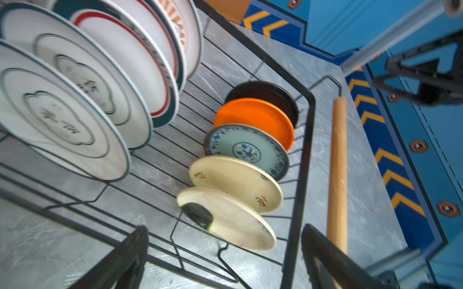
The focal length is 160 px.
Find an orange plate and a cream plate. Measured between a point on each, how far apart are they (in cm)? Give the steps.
Orange plate: at (254, 112), depth: about 27.5 cm
Cream plate: at (225, 174), depth: about 25.7 cm
Offset across the image: about 10.6 cm
Depth offset = 27.5 - 25.7 = 1.8 cm
Distance = sqrt(offset across the image^2 + depth offset^2) = sqrt(10.6^2 + 1.8^2) = 10.8 cm
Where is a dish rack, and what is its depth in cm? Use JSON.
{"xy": [53, 202], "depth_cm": 22.8}
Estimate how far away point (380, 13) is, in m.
0.587
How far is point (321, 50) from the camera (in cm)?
71.2
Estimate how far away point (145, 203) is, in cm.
27.4
